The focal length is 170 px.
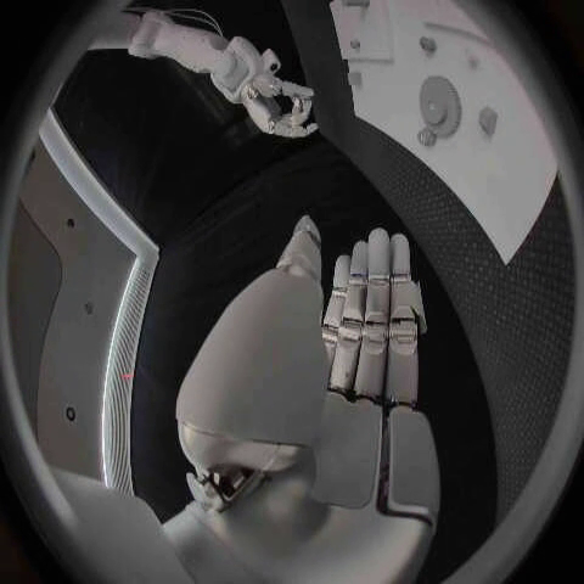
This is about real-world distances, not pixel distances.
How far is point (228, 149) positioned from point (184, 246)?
29.91 inches

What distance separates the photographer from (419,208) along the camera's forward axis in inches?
9.23

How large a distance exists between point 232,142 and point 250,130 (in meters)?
0.148

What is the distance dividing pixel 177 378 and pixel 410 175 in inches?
44.79

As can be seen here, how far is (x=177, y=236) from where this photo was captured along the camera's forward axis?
1.414m

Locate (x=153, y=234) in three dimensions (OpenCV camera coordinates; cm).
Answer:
(-144.5, -47.4, 129.0)

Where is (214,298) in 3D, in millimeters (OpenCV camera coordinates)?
(-440, 29, 847)

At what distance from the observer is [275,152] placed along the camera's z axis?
115.0 centimetres

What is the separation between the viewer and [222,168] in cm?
112.5

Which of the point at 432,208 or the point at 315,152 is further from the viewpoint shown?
the point at 315,152

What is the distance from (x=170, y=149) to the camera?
85.0 cm

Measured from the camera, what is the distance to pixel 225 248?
3.228 ft

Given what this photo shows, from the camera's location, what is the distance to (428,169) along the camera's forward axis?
17.3cm

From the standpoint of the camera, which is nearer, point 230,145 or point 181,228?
point 230,145

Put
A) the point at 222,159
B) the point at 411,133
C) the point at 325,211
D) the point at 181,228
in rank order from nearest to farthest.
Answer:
the point at 411,133 < the point at 325,211 < the point at 222,159 < the point at 181,228

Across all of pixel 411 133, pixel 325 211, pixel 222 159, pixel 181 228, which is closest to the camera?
pixel 411 133

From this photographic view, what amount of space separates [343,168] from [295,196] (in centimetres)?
34.2

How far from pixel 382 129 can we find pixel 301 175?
0.865 metres

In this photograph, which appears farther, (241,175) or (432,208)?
(241,175)

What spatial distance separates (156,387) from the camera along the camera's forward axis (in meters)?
0.763

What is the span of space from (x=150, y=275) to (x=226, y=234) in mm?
995

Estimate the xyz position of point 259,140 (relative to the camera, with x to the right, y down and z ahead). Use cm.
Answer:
(-26.9, -92.7, 104.8)

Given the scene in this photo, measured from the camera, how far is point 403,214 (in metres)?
0.293
